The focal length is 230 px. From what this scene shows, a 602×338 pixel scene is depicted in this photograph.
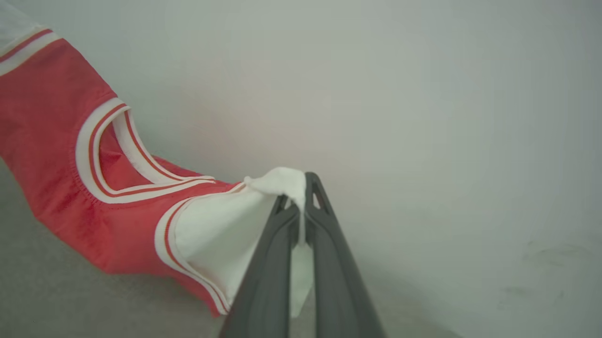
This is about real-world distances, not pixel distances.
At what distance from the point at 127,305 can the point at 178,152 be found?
1.262 feet

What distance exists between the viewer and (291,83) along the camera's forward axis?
14.68 inches

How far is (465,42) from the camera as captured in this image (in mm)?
277

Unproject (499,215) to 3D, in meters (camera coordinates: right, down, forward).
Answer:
(0.313, 0.077, 0.348)

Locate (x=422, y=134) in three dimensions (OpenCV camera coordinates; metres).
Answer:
(0.183, -0.049, 0.339)

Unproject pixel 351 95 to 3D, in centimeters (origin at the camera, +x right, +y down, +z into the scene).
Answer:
(7.8, -10.9, 35.0)

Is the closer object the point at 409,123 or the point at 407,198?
the point at 409,123

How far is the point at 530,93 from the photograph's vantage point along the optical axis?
274 millimetres

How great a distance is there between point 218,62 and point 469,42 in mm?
374

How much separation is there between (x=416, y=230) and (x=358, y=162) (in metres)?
0.17

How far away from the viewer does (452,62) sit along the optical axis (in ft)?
0.95

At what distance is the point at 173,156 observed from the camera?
21.15 inches

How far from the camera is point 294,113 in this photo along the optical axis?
39.3cm

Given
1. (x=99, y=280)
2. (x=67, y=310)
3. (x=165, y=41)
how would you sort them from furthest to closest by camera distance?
(x=165, y=41) → (x=99, y=280) → (x=67, y=310)

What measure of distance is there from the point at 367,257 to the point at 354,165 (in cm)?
21.4

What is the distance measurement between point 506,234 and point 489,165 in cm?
13.1

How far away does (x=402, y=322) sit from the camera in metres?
0.29

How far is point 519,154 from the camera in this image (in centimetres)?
30.6

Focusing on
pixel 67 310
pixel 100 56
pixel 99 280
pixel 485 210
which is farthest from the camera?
pixel 100 56

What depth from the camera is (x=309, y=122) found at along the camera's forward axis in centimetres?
39.1

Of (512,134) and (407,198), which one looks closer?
(512,134)

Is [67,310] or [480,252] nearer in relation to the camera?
[67,310]

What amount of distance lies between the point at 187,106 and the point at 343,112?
31.7cm
